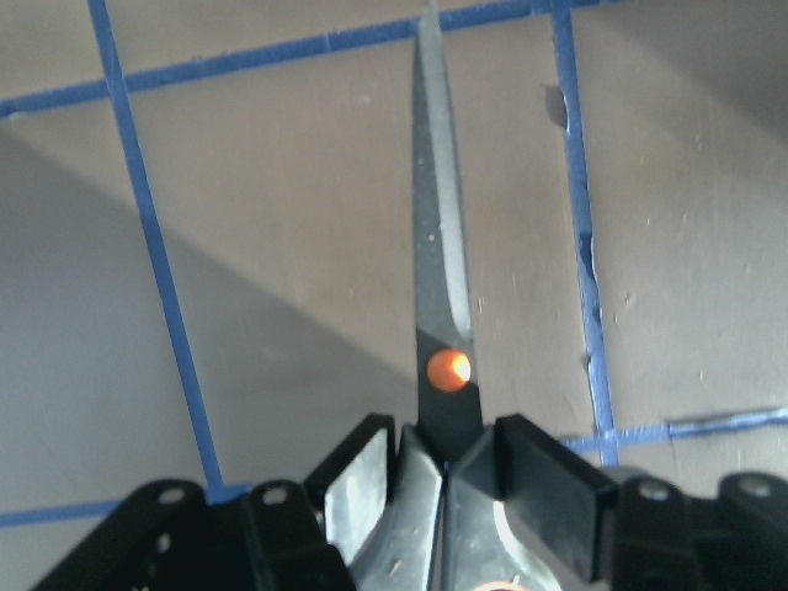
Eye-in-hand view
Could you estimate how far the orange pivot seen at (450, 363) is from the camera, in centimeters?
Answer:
14
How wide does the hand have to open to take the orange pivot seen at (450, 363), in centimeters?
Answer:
1
